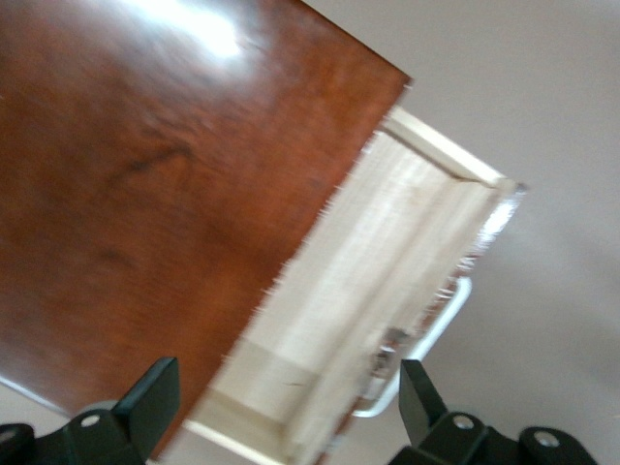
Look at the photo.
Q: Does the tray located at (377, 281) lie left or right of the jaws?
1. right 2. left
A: 1
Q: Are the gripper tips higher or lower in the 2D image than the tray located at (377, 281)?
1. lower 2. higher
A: 1
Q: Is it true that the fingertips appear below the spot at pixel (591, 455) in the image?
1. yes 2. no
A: 2
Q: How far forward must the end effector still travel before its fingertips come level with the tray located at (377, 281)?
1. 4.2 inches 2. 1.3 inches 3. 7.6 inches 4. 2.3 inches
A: 3
